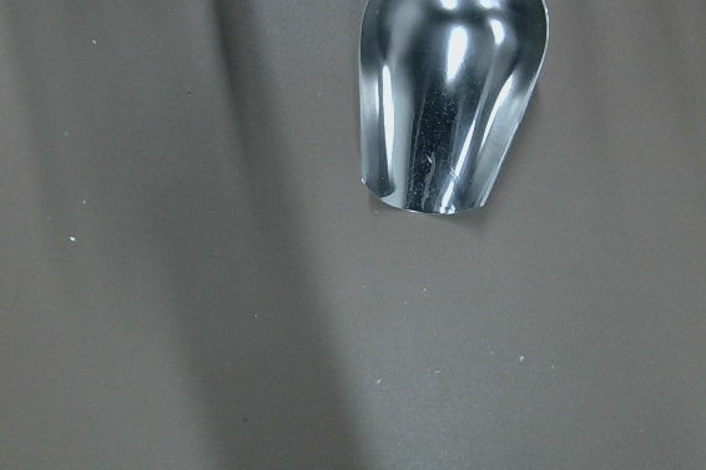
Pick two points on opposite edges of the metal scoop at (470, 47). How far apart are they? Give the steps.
Actual size: about 10.0 cm
Edges: (362, 26), (543, 62)
Size in pixels = sqrt((543 - 362)^2 + (62 - 26)^2) = 185 px
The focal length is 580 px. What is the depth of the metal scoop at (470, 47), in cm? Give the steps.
Depth = focal length * actual size / size in pixels = 580 * 10.0 / 185 = 31.4 cm
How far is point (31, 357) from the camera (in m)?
0.349
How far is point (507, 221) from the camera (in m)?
0.338
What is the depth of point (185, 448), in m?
0.346
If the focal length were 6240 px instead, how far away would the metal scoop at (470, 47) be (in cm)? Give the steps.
Depth = focal length * actual size / size in pixels = 6240 * 10.0 / 185 = 337.3 cm
